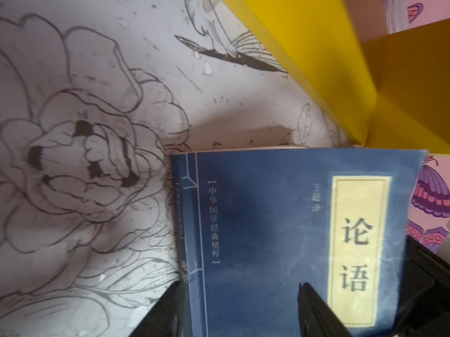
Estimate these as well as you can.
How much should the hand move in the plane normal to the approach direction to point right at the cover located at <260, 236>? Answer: The offset is 0.012 meters to the right and 0.013 meters up.
